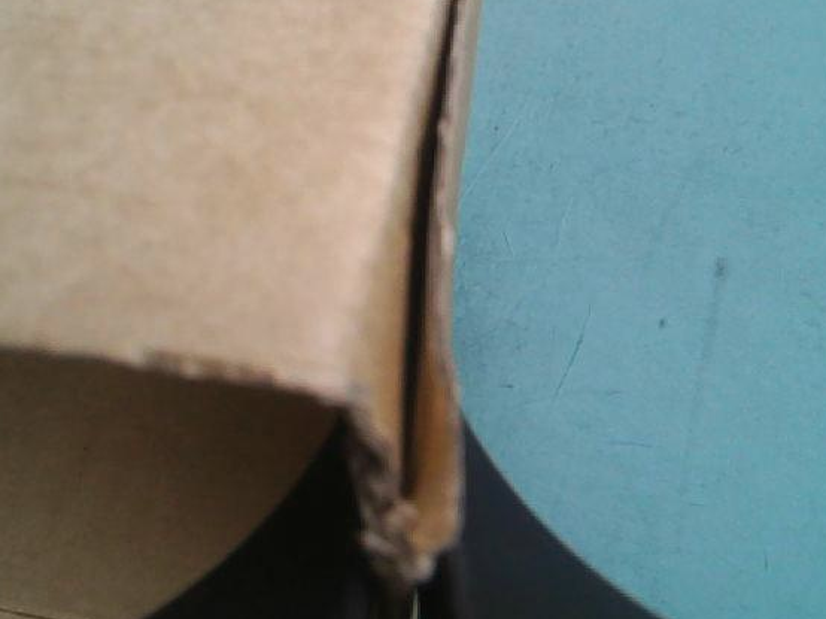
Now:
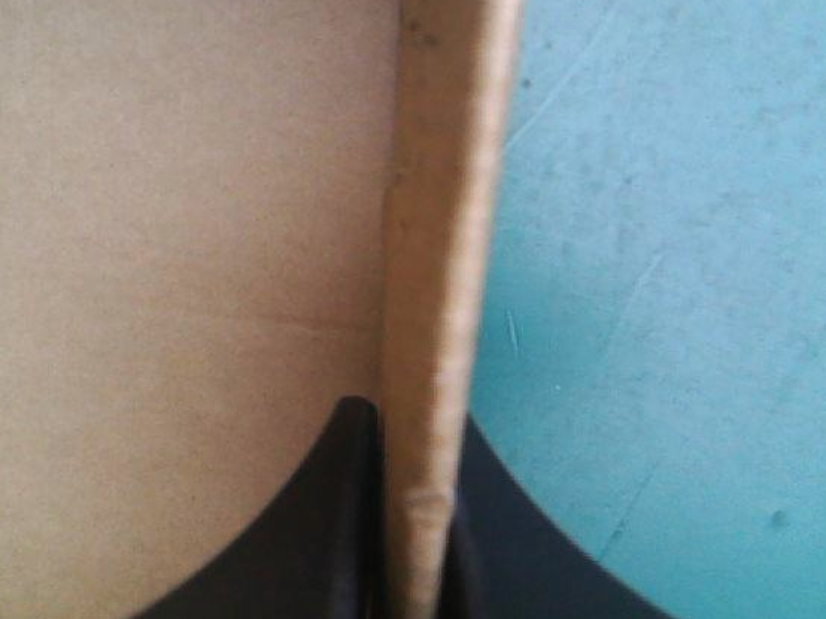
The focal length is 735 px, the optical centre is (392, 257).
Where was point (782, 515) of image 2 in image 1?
[663, 320]
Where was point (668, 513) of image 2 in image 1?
[605, 327]
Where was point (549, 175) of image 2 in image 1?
[514, 167]
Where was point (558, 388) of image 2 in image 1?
[536, 268]
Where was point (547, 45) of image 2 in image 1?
[503, 111]
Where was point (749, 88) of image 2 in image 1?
[597, 122]
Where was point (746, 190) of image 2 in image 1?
[606, 165]
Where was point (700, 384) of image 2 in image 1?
[605, 258]
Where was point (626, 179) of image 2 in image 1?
[550, 165]
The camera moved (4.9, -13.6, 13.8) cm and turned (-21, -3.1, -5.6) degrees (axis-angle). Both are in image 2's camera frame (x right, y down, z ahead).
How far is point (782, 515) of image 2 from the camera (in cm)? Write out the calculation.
In image 1: (663, 320)
Lens distortion: small
Corrected for the turn = (663, 320) rotated by (21, 3.1, 5.6) degrees = (724, 74)
Shift in y = 74 - 515 = -441 px
Pixels from centre = 74 - 257 = -183 px
Depth = (focal length * move down - pixels from centre * move ahead) / shift = (735 * (-13.6) - (-183) * 13.8) / (-441) = (-9996 - (-2525.4)) / (-441) = -7470.6 / (-441) = 16.9 cm
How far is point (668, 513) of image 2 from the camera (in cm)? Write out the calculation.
In image 1: (605, 327)
Lens distortion: small
Corrected for the turn = (605, 327) rotated by (21, 3.1, 5.6) degrees = (661, 76)
Shift in y = 76 - 513 = -437 px
Pixels from centre = 76 - 257 = -181 px
Depth = (focal length * move down - pixels from centre * move ahead) / shift = (735 * (-13.6) - (-181) * 13.8) / (-437) = (-9996 - (-2497.8)) / (-437) = -7498.2 / (-437) = 17.2 cm
